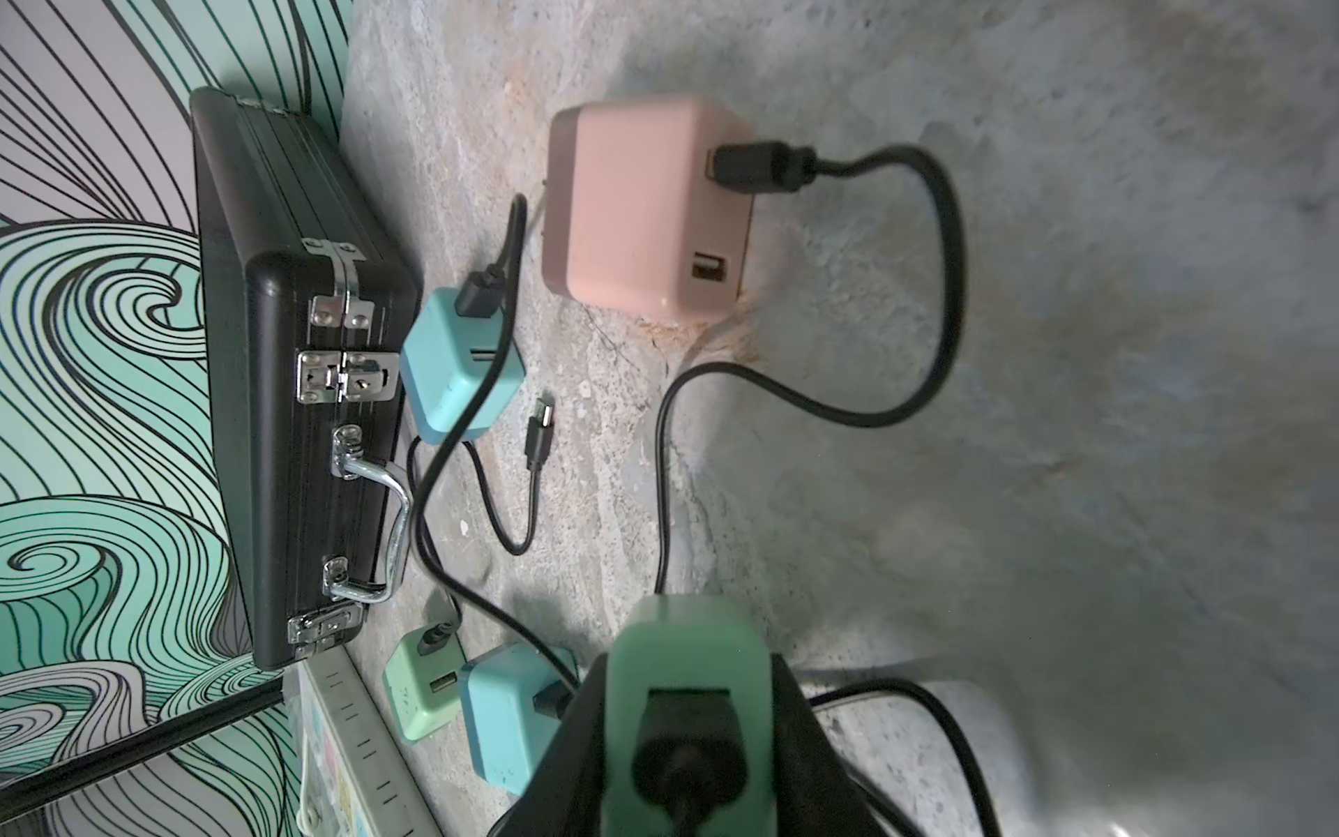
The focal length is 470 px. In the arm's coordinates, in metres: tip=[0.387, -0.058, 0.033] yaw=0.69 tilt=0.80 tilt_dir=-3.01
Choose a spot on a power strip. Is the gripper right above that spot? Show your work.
Power strip: pixel (356, 762)
Going straight down, the gripper lands at: (766, 621)
Gap right in the image: about -0.317 m
Gap up in the image: about -0.195 m
Image right, in the arm's axes = (cos(yaw), sin(yaw)) = (cos(0.69), sin(0.69)) = (0.771, 0.637)
Image up, in the arm's axes = (-sin(yaw), cos(yaw)) = (-0.637, 0.771)
Move = gap right * image right + gap up * image up = -0.317 * (0.771, 0.637) + (-0.195) * (-0.637, 0.771) = (-0.120, -0.352) m
New position = tip + move = (0.387, -0.058) + (-0.120, -0.352) = (0.267, -0.410) m
Length of the move = sqrt((-0.120)^2 + (-0.352)^2) = 0.372 m
Lined up (within 0.02 m)? 0.372 >= 0.02, so no
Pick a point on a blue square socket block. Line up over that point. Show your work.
Blue square socket block: pixel (448, 350)
Going straight down, the gripper lands at: (766, 621)
Gap right in the image: about -0.113 m
Gap up in the image: about 0.066 m
Image right, in the arm's axes = (cos(yaw), sin(yaw)) = (cos(0.69), sin(0.69)) = (0.771, 0.637)
Image up, in the arm's axes = (-sin(yaw), cos(yaw)) = (-0.637, 0.771)
Move = gap right * image right + gap up * image up = -0.113 * (0.771, 0.637) + 0.066 * (-0.637, 0.771) = (-0.129, -0.021) m
New position = tip + move = (0.387, -0.058) + (-0.129, -0.021) = (0.258, -0.079) m
Length of the move = sqrt((-0.129)^2 + (-0.021)^2) = 0.131 m
Lined up already (within 0.02 m)? 0.131 >= 0.02, so no
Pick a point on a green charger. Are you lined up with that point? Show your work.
Green charger: pixel (425, 664)
Going straight down, the gripper lands at: (766, 621)
Gap right in the image: about -0.185 m
Gap up in the image: about -0.076 m
Image right, in the arm's axes = (cos(yaw), sin(yaw)) = (cos(0.69), sin(0.69)) = (0.771, 0.637)
Image up, in the arm's axes = (-sin(yaw), cos(yaw)) = (-0.637, 0.771)
Move = gap right * image right + gap up * image up = -0.185 * (0.771, 0.637) + (-0.076) * (-0.637, 0.771) = (-0.094, -0.176) m
New position = tip + move = (0.387, -0.058) + (-0.094, -0.176) = (0.293, -0.234) m
Length of the move = sqrt((-0.094)^2 + (-0.176)^2) = 0.200 m
Lined up (within 0.02 m)? 0.200 >= 0.02, so no
